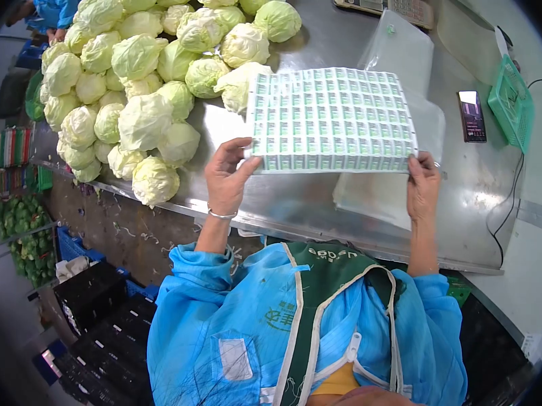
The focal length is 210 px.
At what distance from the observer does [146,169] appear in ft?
1.487

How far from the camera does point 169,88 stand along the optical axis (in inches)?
16.40

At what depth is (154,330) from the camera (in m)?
0.180

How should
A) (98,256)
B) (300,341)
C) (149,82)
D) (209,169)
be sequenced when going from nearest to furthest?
(300,341) → (209,169) → (149,82) → (98,256)

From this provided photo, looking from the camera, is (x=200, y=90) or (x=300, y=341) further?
(x=200, y=90)

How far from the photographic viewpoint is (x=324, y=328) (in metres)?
0.193

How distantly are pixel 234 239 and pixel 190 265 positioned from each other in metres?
1.149

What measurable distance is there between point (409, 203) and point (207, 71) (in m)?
0.498

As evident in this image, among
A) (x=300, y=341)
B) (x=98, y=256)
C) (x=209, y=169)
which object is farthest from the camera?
(x=98, y=256)

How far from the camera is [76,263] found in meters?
1.240

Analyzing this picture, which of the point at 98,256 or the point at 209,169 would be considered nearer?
the point at 209,169

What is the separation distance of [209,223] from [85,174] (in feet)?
1.976

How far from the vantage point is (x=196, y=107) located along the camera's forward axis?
0.510 meters

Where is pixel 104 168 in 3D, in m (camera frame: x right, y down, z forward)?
(-0.660, -0.141, 0.624)

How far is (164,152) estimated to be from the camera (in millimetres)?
451

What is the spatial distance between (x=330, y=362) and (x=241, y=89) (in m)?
0.462

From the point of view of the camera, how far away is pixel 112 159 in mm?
453

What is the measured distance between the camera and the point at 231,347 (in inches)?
6.18

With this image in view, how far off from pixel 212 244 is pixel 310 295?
17.8 centimetres

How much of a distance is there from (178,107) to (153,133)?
0.111 metres

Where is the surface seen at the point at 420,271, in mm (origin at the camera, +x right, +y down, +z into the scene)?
(272, 123, 291)

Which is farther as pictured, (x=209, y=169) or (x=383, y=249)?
(x=383, y=249)

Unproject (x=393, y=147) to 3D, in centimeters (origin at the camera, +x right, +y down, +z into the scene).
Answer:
(19.2, -8.7, 27.8)
